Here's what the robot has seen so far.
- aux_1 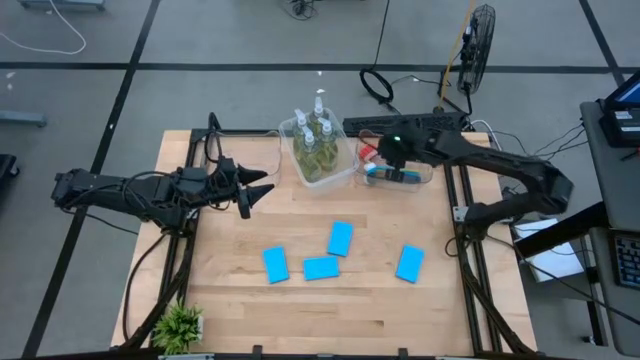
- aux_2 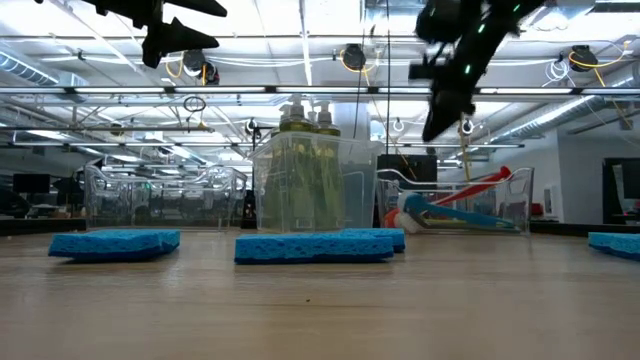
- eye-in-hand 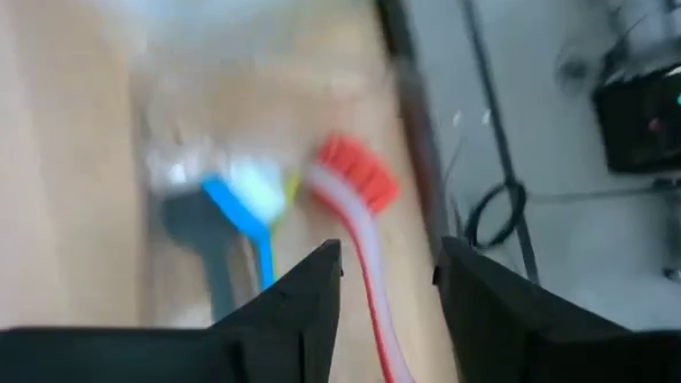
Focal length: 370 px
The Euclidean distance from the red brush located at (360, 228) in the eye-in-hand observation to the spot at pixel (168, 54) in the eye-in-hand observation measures 0.17 m.
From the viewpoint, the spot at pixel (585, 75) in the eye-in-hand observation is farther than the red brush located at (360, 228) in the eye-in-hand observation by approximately 1.73 m.
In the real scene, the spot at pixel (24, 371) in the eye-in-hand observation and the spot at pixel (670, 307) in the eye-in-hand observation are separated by 2.85 m, point to point.
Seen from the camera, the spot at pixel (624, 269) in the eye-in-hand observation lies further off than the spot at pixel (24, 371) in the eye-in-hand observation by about 1.87 m.
